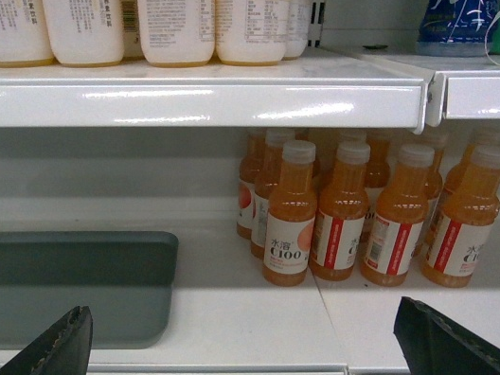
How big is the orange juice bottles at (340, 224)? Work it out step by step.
Real size ~ 19.7 cm
Opposite edges: (331, 281), (354, 139)
Apparent size = sqrt((354 - 331)**2 + (281 - 139)**2) = 144 px
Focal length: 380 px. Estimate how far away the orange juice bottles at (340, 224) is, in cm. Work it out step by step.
Distance from the camera = focal length * real size / apparent size = 380 * 19.7 / 144 = 52.0 cm
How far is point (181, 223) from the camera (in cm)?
67.7
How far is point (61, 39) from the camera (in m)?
0.321
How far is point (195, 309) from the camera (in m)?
0.486
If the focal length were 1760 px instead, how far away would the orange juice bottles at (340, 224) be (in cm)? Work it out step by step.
Distance from the camera = focal length * real size / apparent size = 1760 * 19.7 / 144 = 240.8 cm
